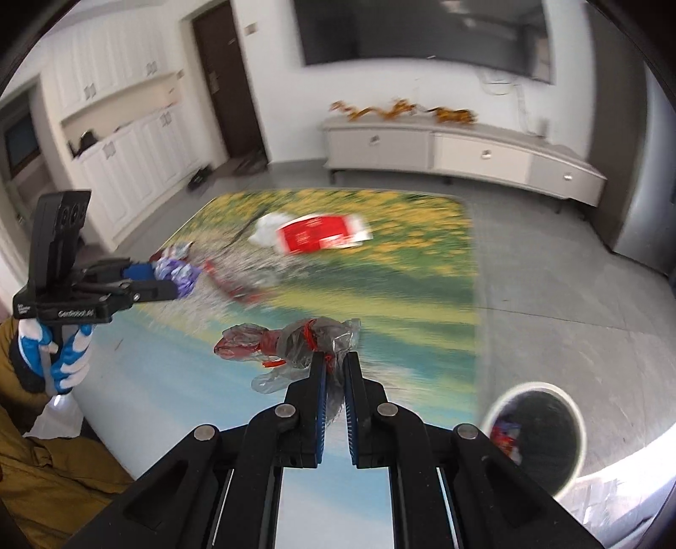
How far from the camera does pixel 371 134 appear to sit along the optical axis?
4.059ft

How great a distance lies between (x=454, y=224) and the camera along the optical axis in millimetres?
373

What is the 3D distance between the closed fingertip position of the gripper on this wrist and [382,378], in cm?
11.6

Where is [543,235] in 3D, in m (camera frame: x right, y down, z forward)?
(1.112, -0.312, 1.017)

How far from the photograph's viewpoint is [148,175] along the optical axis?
1.808 meters

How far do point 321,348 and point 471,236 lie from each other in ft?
1.091

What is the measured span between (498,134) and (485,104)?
0.277 meters

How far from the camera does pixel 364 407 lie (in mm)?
80

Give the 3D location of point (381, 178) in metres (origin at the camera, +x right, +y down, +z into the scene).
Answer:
(0.309, -0.744, 1.543)

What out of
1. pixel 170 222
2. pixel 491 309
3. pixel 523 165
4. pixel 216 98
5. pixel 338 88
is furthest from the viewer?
pixel 216 98

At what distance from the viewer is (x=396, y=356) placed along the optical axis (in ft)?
0.791

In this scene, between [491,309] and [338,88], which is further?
[338,88]

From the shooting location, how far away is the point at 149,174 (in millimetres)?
1812

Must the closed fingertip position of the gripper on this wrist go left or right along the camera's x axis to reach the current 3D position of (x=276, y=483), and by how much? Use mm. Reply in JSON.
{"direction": "left", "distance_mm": 17}

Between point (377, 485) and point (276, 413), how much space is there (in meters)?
0.152

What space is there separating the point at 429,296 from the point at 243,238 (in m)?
0.323

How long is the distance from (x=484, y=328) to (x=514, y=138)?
1.464 meters

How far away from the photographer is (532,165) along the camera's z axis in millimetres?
1004

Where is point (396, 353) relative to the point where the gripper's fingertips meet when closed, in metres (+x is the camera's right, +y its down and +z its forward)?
(0.060, 0.021, 0.114)

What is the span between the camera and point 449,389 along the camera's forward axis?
0.682ft

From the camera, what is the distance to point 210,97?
2.023m

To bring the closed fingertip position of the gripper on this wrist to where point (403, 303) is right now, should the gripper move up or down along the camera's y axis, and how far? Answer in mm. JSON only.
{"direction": "up", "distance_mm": 26}

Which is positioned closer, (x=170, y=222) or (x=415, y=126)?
(x=415, y=126)

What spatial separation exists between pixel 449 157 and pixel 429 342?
53.71 inches

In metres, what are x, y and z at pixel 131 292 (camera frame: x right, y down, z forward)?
(-0.154, -0.001, 0.154)

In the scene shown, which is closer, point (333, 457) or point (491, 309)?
point (333, 457)

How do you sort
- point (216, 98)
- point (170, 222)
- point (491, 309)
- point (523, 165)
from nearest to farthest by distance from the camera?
1. point (491, 309)
2. point (523, 165)
3. point (170, 222)
4. point (216, 98)
